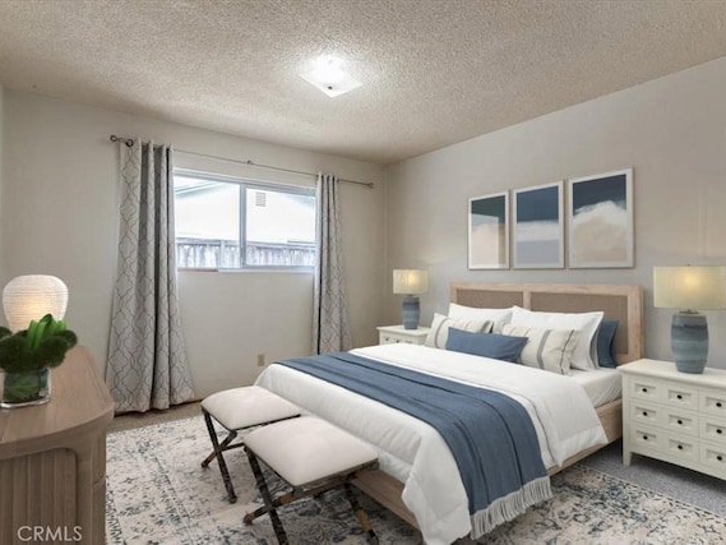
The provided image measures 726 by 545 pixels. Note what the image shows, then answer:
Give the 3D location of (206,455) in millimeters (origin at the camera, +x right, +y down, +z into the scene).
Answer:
(-1062, 1238, 2822)

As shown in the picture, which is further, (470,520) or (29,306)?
(29,306)

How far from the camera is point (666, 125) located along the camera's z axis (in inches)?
112

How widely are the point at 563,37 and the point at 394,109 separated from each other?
1.40 m

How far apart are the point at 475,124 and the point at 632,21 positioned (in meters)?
1.64

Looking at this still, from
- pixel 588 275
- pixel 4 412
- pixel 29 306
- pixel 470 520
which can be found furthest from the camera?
pixel 588 275

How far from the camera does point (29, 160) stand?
326cm

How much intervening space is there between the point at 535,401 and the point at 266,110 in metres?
3.02

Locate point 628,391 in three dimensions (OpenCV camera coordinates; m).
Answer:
(1.68, 0.75, 2.58)

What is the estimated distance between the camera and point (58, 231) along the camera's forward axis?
11.1ft

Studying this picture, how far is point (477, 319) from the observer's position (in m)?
3.61

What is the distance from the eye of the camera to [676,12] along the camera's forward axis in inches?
84.5

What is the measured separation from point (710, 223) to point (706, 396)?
44.8 inches

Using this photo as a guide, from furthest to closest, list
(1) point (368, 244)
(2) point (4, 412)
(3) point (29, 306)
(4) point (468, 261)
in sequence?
(1) point (368, 244) > (4) point (468, 261) > (3) point (29, 306) > (2) point (4, 412)

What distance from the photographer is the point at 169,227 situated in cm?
376

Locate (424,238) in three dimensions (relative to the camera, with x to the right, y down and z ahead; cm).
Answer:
(71, -40, 478)

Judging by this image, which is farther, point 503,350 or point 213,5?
point 503,350

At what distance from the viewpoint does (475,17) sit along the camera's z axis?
2.22 metres

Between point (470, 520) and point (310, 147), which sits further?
point (310, 147)

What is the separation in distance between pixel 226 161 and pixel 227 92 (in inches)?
42.4

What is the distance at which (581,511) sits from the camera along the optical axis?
2.09 metres

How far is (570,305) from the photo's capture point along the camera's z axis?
3.30m

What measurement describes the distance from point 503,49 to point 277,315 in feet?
10.7
